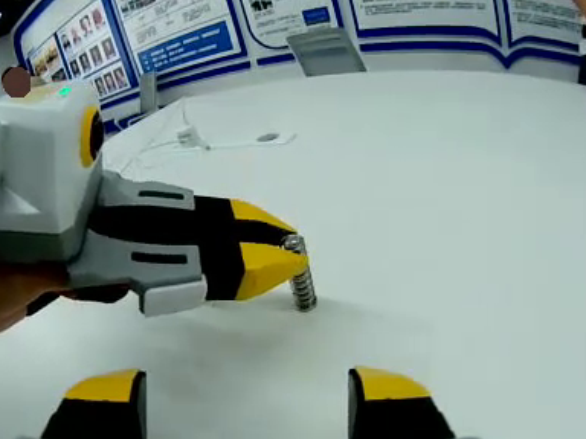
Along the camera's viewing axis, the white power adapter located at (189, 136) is 59 cm out.
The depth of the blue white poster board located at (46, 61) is 317 cm.
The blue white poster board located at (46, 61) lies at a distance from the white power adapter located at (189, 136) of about 406 cm.
